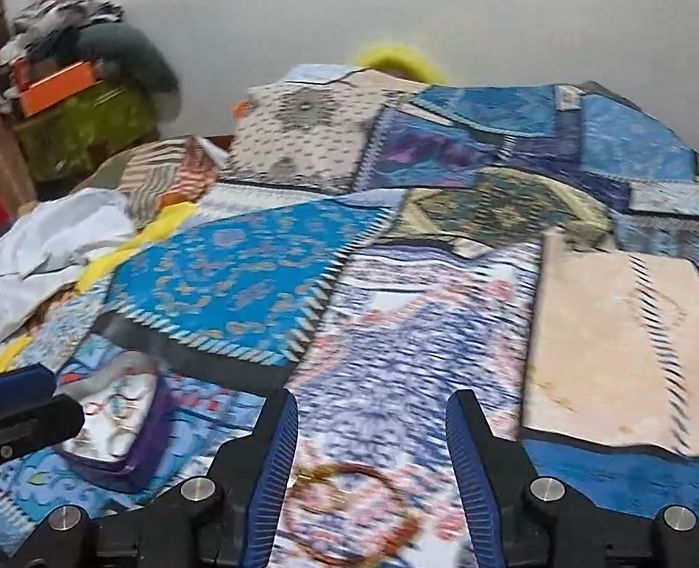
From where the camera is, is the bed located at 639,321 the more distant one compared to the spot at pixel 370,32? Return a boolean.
false
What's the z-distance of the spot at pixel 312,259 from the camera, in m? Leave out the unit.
0.410
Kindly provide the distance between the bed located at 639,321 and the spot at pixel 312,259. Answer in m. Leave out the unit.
0.283
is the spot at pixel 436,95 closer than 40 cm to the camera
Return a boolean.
false
